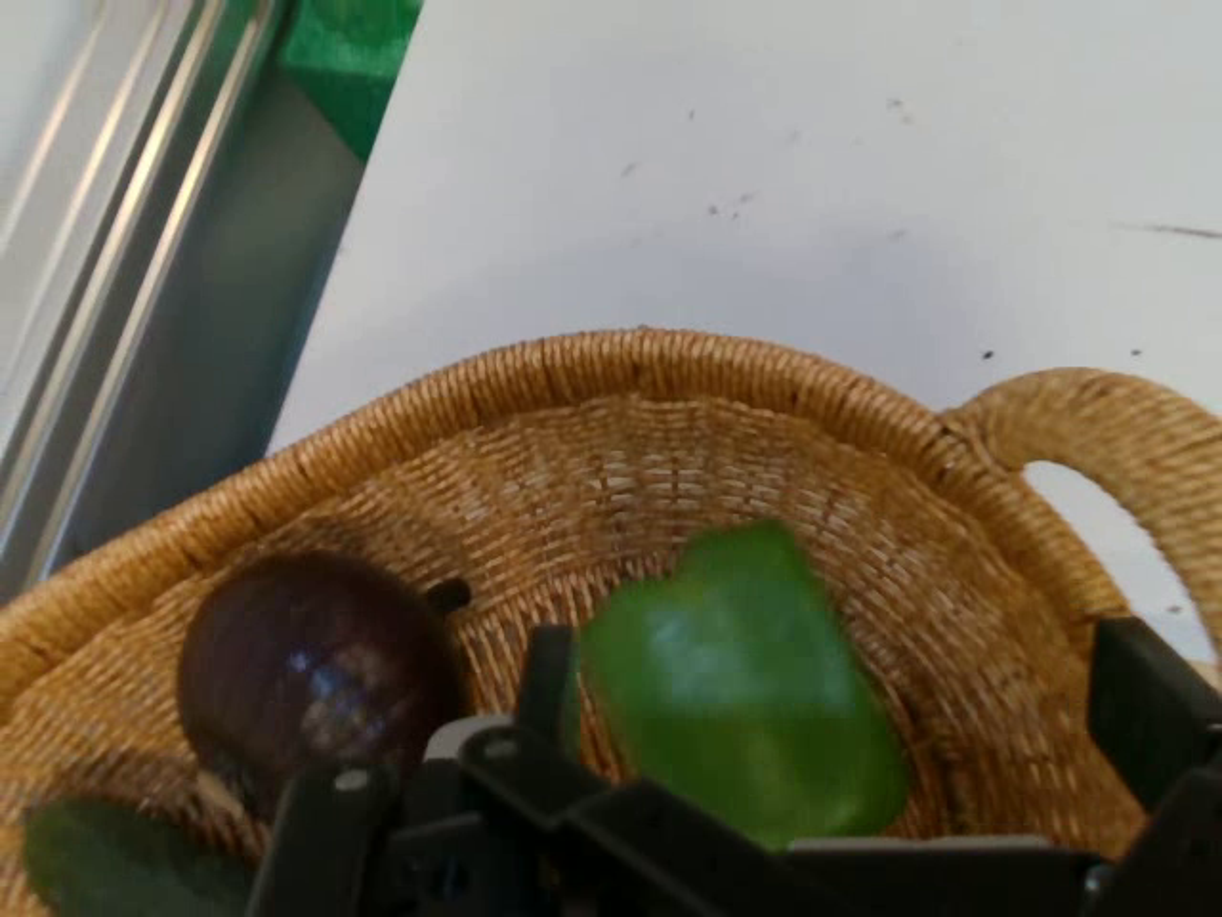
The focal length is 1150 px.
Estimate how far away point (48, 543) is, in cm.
46.7
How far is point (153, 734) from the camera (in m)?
0.360
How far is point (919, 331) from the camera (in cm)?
37.9
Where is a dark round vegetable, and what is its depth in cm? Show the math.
Pixel: (316, 671)
Opposite edges: (179, 725), (442, 621)
Apparent size = √((442 − 179)² + (725 − 621)²) = 283 px
Real size ≈ 7.1 cm
Depth = focal length × real size ÷ apparent size = 1150 × 7.1 ÷ 283 = 28.9 cm
